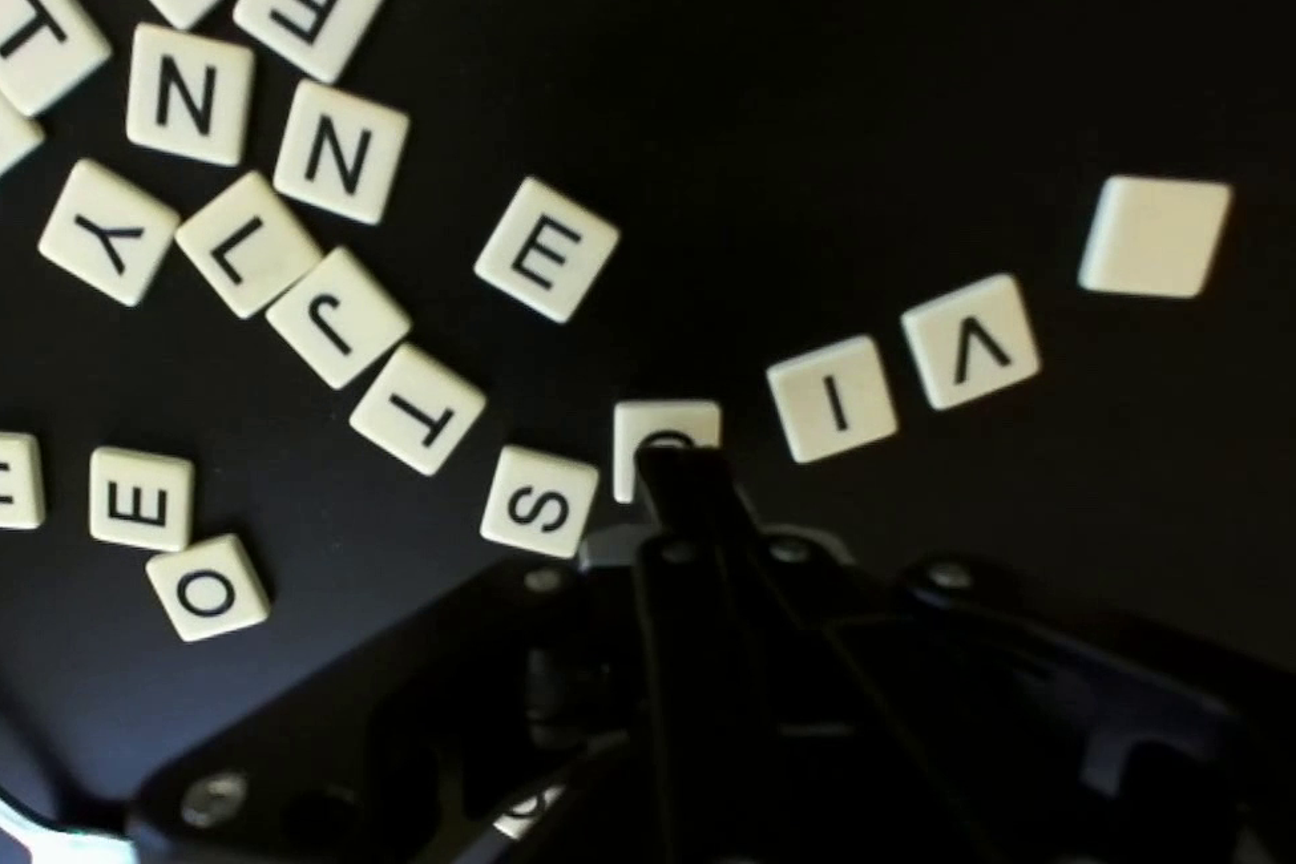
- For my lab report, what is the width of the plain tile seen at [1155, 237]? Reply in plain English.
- The breadth of the plain tile seen at [1155, 237] is about 2.1 cm.
